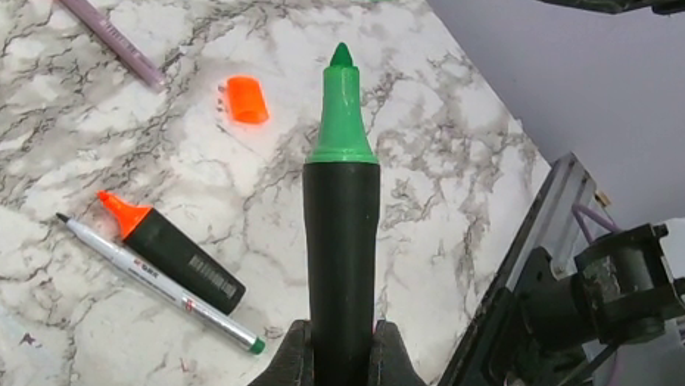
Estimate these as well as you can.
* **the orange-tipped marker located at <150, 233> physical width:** 1.0 inches.
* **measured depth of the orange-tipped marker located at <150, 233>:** 12.7 inches.
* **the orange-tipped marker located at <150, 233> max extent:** 3.9 inches.
